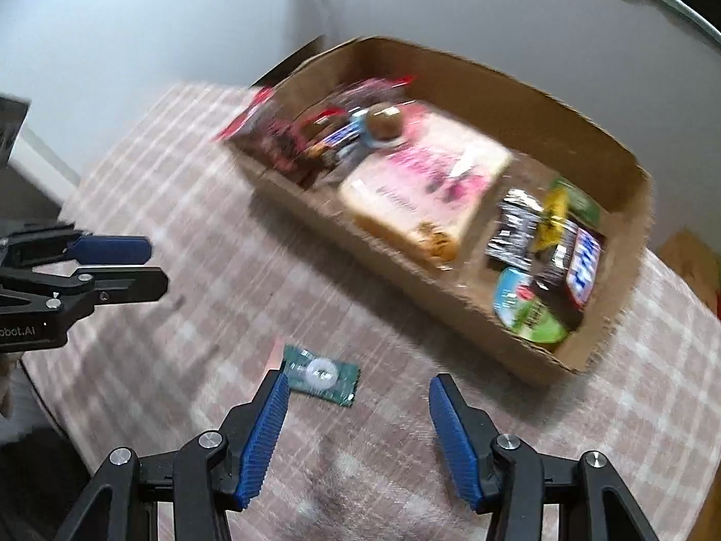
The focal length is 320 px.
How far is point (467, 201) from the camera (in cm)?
17.0
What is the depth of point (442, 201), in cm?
17.2
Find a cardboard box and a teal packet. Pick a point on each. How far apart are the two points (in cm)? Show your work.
Cardboard box: at (521, 117), depth ~ 18.8 cm
Teal packet: at (332, 380), depth ~ 17.7 cm
Offset in the image plane ~ 23.0 cm
Depth offset = 18.8 - 17.7 = 1.1 cm
Distance = sqrt(offset in the image plane**2 + depth offset**2) = sqrt(23.0**2 + 1.1**2) = 23.0 cm
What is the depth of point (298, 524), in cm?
15.2
